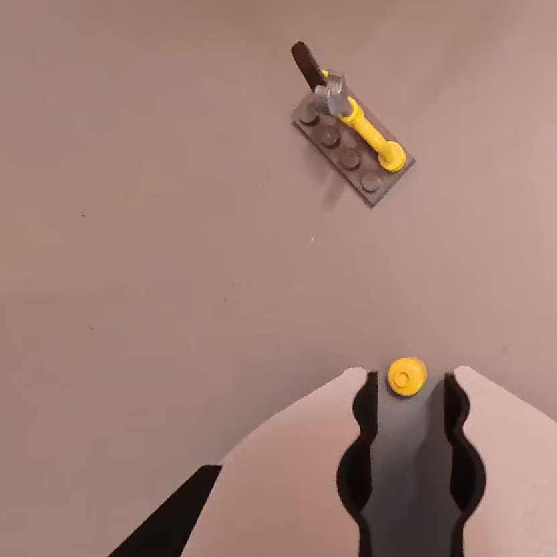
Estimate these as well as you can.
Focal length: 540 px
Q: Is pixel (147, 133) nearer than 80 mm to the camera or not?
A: no
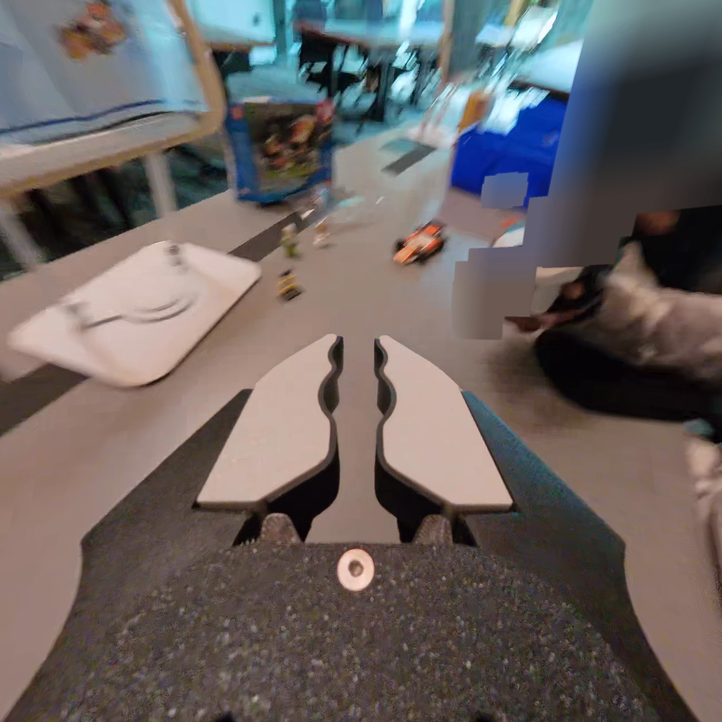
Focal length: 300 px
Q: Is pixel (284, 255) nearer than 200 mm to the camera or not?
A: no
